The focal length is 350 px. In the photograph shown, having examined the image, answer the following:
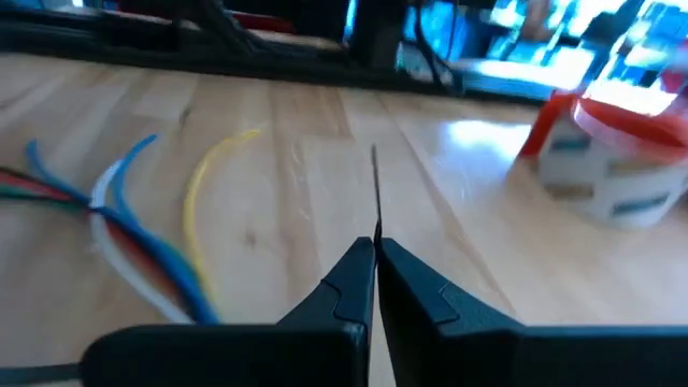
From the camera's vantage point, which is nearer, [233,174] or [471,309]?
[471,309]

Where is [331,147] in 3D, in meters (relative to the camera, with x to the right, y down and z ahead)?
(-0.009, -0.033, 0.253)

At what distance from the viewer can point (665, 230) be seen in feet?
0.79

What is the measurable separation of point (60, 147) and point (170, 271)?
12.1 cm

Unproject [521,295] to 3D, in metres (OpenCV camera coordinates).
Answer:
(0.086, 0.050, 0.168)

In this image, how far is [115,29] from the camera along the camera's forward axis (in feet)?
1.04

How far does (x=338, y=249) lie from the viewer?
6.75 inches

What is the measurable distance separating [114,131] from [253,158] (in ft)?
0.30

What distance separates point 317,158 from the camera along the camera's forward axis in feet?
0.78

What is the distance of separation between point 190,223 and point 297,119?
0.14 m

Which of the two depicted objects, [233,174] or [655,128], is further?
[655,128]

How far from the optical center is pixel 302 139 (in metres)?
0.26

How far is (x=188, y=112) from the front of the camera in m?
0.26

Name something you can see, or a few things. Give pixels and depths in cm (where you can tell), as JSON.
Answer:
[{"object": "cables", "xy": [118, 215]}, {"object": "thin black strip", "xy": [378, 224], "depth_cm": 19.2}]

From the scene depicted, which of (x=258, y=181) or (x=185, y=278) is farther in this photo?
(x=258, y=181)

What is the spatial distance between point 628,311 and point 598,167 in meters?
0.10

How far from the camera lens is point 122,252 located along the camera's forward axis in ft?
0.49

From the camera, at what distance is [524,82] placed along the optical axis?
0.43m
